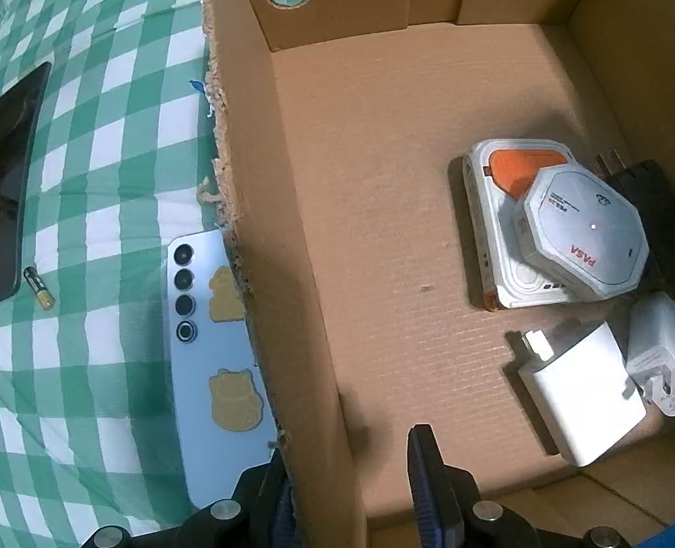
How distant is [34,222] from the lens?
0.246 metres

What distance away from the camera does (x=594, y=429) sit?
0.506ft

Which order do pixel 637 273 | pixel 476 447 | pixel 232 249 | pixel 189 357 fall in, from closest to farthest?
pixel 232 249
pixel 637 273
pixel 476 447
pixel 189 357

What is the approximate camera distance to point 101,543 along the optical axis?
0.056 m

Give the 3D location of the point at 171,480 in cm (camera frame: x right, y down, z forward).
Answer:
(-10.1, 11.9, 19.9)

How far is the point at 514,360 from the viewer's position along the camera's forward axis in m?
0.191

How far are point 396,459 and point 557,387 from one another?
90 mm

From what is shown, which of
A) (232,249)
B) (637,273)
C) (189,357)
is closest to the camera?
(232,249)

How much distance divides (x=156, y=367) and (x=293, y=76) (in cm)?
19.5

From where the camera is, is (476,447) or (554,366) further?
(476,447)

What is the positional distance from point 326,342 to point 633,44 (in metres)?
0.259

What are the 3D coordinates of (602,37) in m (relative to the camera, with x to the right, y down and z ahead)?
(0.172, -0.169, 0.190)

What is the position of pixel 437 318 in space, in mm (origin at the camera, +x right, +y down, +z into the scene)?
(51, 22, 199)

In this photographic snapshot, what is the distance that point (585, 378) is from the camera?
0.523 ft

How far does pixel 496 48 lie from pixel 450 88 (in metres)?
0.053

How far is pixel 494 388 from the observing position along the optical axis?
190mm

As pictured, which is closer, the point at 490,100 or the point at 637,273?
the point at 637,273

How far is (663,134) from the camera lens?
0.545 ft

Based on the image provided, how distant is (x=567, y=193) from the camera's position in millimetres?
155

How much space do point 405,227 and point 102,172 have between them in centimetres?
20.8

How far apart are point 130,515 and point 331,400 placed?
16.7 centimetres

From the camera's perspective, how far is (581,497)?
0.480 feet

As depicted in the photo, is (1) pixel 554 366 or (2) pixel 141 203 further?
(2) pixel 141 203
